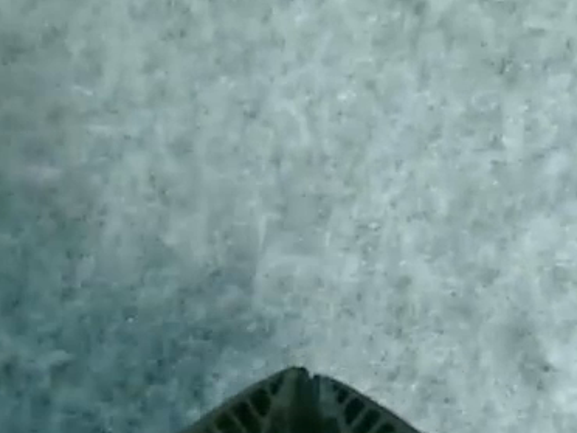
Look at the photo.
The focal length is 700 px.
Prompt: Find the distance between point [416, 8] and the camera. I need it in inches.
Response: 5.8in.

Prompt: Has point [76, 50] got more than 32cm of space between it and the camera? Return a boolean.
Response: False

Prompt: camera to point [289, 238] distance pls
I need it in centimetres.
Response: Approximately 13.8cm.

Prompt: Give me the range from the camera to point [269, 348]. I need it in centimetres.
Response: Roughly 13.4cm from the viewpoint.

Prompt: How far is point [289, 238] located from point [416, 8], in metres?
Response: Approximately 0.055m.

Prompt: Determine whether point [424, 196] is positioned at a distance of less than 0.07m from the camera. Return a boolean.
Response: False

